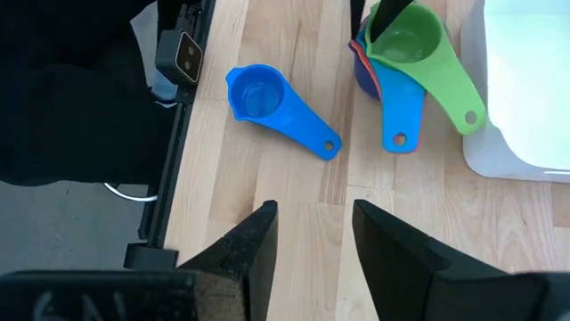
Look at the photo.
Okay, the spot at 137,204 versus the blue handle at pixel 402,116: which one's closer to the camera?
The blue handle at pixel 402,116 is closer.
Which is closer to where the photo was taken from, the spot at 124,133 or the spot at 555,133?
The spot at 555,133 is nearer the lens.
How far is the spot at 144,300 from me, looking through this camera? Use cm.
Somewhere near 3.5 centimetres.
